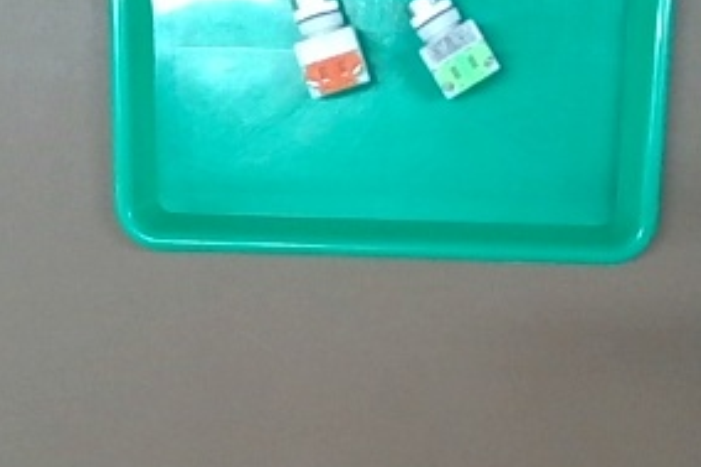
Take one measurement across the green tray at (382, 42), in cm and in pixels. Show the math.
True size ≈ 33.4 cm
Edges: (114, 38), (667, 48)
Apparent size = sqrt((667 - 114)^2 + (48 - 38)^2) = 553 px
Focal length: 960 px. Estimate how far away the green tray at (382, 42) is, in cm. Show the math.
Distance = focal length * true size / apparent size = 960 * 33.4 / 553 = 58.0 cm
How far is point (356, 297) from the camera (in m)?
0.63
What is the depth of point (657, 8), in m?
0.57
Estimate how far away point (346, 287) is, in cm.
62.8
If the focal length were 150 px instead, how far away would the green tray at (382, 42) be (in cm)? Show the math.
Distance = focal length * true size / apparent size = 150 * 33.4 / 553 = 9.1 cm
